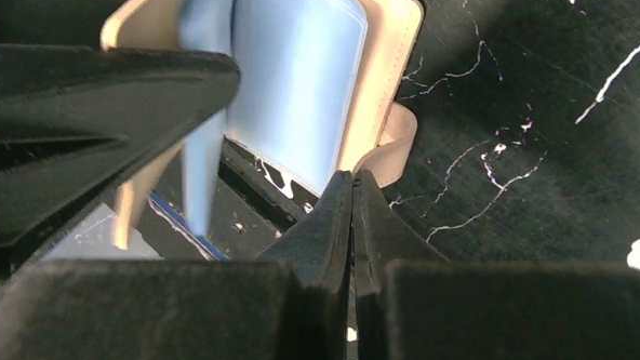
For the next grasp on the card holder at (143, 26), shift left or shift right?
left
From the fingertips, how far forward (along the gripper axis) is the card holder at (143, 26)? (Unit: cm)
1.7
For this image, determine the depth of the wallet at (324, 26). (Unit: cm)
15.7
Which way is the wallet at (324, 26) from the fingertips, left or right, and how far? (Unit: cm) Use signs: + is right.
-0.9
